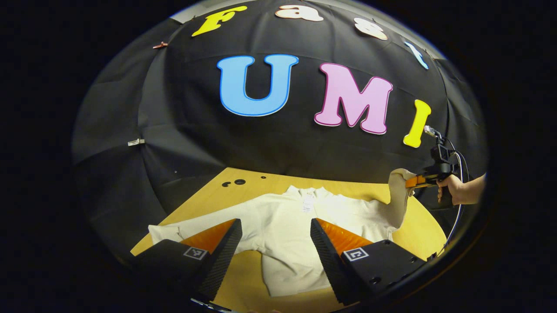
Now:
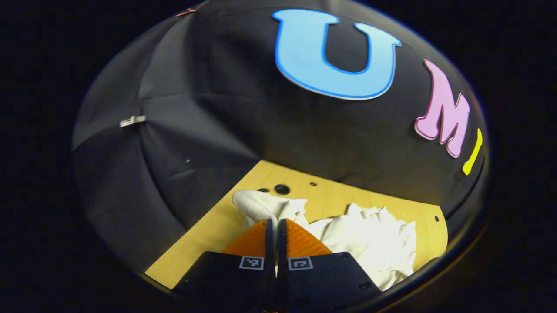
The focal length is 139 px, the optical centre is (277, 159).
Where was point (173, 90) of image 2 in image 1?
[162, 122]
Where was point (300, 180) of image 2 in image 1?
[253, 176]
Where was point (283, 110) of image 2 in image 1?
[231, 129]
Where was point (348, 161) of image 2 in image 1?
[280, 155]
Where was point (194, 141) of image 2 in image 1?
[179, 157]
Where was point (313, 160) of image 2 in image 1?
[258, 159]
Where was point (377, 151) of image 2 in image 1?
[297, 144]
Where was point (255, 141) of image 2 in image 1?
[220, 154]
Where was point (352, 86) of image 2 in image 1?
[263, 107]
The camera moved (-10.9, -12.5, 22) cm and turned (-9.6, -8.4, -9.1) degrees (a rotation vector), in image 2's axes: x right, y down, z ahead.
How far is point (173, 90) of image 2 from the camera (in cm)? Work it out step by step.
In image 1: (162, 122)
Lens distortion: too large to triangulate
Depth: about 33.9 cm
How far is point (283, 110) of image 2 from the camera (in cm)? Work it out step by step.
In image 1: (231, 129)
Lens distortion: too large to triangulate
Depth: about 36.5 cm
